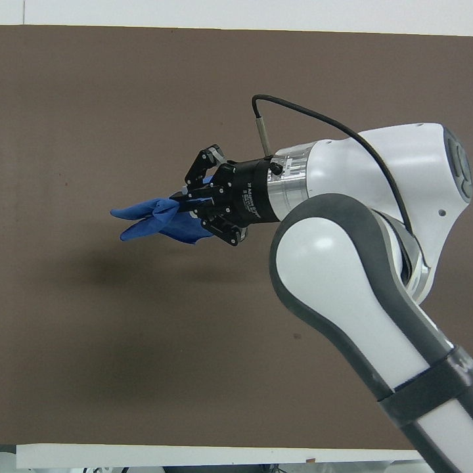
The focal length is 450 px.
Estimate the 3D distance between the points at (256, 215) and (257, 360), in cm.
41.8
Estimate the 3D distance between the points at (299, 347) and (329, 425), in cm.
14.8
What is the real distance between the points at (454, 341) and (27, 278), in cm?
80.3
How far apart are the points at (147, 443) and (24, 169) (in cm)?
55.8
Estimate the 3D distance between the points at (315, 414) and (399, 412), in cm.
56.3
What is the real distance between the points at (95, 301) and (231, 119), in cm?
43.2
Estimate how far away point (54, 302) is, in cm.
84.2
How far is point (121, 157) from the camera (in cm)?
87.0
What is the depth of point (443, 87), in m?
0.878
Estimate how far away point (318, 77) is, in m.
0.880
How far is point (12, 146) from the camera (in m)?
0.858
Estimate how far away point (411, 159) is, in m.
0.376
